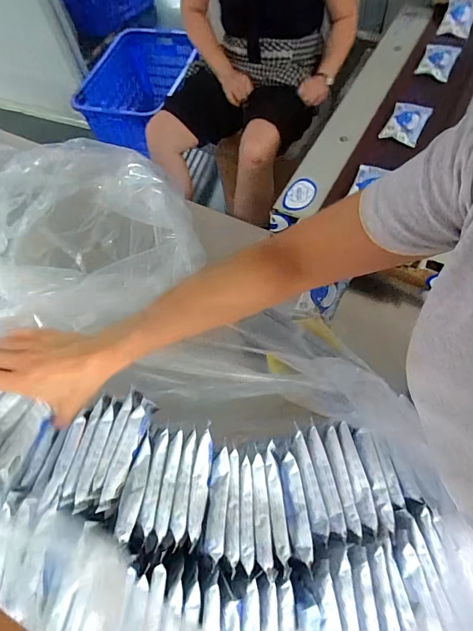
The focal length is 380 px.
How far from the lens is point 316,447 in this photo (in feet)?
1.516

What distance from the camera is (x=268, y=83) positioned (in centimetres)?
118.4

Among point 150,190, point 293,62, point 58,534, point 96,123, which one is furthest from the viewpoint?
point 96,123

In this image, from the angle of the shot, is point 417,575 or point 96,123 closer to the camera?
point 417,575

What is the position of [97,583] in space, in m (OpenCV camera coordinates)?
(-0.153, 0.294, 0.415)

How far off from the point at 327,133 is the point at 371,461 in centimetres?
93.9

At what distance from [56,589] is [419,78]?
48.12 inches

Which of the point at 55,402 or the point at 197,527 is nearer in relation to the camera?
the point at 55,402

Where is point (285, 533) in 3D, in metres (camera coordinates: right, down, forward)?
(0.055, 0.241, 0.416)

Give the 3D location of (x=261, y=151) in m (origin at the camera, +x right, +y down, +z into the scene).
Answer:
(0.077, -0.493, 1.124)

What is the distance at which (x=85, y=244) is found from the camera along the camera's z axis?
0.925 metres

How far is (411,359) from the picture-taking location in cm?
30.4

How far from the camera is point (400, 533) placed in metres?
0.411

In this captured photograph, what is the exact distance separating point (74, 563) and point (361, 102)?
1228 mm

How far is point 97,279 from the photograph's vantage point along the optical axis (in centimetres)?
74.6

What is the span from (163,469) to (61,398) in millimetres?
156

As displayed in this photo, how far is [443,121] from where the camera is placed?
830 millimetres

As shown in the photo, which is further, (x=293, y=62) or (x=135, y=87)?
(x=135, y=87)

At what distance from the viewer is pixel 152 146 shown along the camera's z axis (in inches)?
50.38

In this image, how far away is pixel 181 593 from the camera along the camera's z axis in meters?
0.399

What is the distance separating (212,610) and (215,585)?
21 millimetres

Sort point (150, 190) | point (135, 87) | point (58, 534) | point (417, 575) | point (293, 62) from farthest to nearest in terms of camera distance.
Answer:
1. point (135, 87)
2. point (293, 62)
3. point (150, 190)
4. point (58, 534)
5. point (417, 575)

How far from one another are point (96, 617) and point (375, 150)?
94.6 centimetres
